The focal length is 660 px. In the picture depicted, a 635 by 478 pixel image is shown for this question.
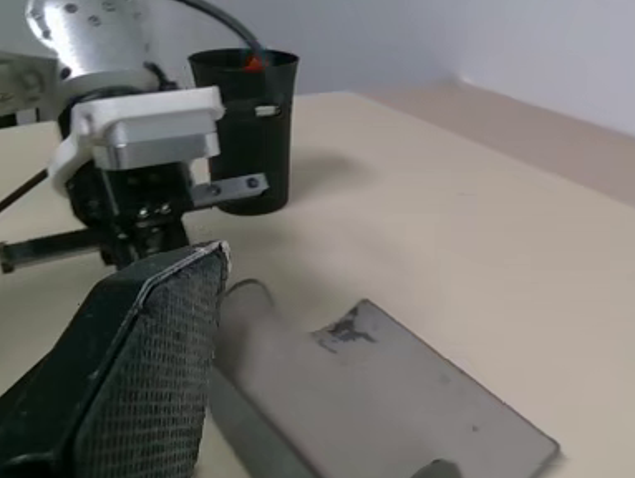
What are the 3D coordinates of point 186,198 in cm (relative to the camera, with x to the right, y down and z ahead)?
(-6.2, -2.0, 32.3)

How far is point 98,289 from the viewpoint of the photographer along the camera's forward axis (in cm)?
7.8

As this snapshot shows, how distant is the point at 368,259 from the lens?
448 millimetres

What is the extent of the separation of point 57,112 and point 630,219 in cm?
42.3

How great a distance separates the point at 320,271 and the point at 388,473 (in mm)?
205

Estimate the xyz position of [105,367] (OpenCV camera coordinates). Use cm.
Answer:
(-2.0, 1.2, 6.6)

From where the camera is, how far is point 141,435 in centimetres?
7.1

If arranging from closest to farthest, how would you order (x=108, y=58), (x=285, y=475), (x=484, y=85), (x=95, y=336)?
(x=95, y=336), (x=285, y=475), (x=108, y=58), (x=484, y=85)

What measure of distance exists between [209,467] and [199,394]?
8.19 inches

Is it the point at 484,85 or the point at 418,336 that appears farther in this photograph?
the point at 484,85

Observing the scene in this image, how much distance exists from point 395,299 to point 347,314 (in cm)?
4.0

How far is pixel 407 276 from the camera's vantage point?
1.388 feet

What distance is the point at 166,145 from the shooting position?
28.0cm

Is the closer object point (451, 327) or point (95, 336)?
point (95, 336)

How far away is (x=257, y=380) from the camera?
29.5 centimetres

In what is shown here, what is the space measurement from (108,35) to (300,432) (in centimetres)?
21.1

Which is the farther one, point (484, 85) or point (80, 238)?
point (484, 85)

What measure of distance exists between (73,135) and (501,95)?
69.4 centimetres

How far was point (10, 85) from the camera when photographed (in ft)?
1.058

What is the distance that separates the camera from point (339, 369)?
1.021ft

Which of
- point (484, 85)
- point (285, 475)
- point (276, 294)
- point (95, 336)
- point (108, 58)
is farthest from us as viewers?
point (484, 85)

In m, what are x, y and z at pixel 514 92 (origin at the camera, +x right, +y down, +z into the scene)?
(0.267, -0.199, 0.846)

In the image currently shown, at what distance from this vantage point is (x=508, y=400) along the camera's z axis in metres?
0.307
